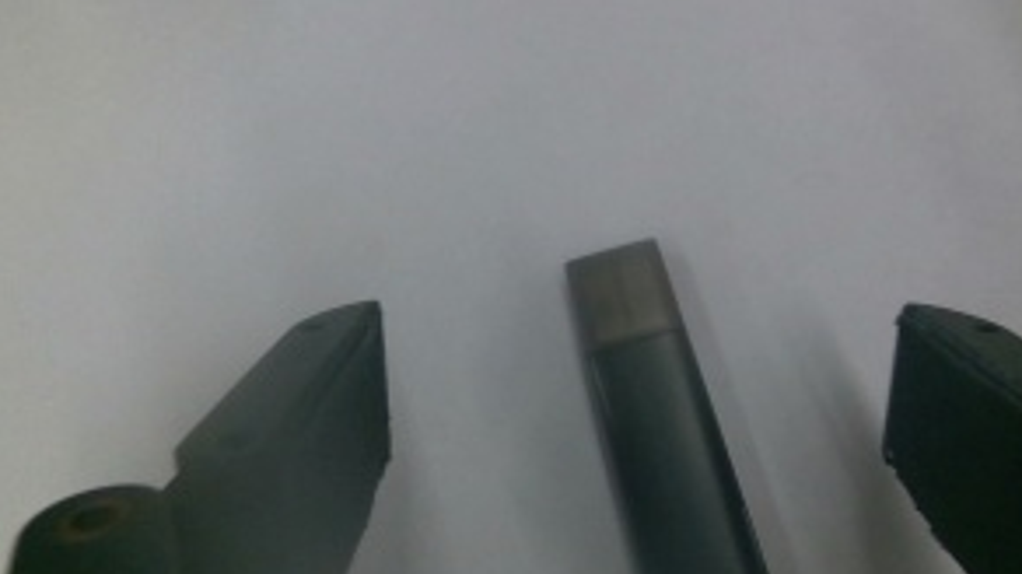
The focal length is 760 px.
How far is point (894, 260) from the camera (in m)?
0.127
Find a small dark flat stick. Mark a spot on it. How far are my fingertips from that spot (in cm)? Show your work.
Where the fingertips would meet: at (629, 344), depth ~ 11.2 cm
Small dark flat stick: at (670, 446), depth ~ 11.6 cm
Ahead = object depth - fingertip depth = 11.6 - 11.2 = 0.4 cm
Right of the fingertips ~ 0.7 cm
Down from the fingertips ~ 1.6 cm
Distance = sqrt(ahead**2 + right**2 + down**2) = sqrt(0.4**2 + 0.7**2 + 1.6**2) = 1.8 cm
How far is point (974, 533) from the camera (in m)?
0.079
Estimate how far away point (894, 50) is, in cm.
13.7
